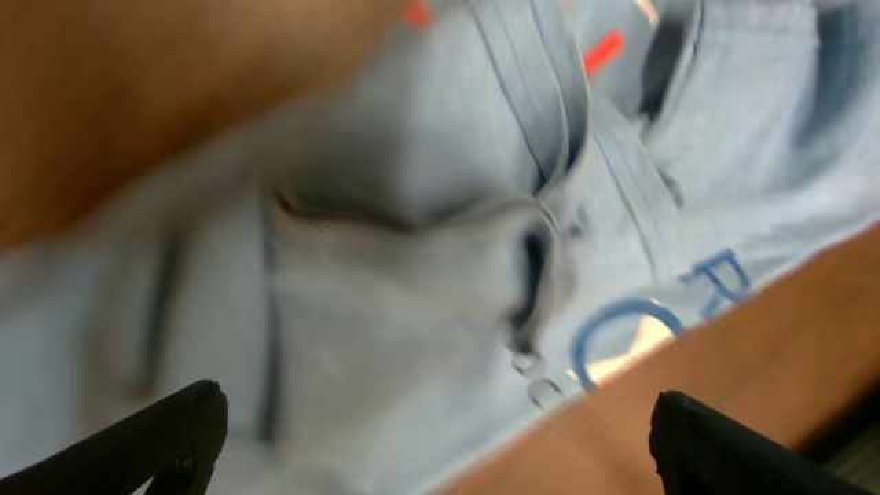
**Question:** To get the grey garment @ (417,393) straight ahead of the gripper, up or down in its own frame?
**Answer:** Down

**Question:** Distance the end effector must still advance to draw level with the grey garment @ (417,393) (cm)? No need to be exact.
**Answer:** 7 cm

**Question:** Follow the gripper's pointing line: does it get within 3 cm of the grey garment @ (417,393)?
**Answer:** No

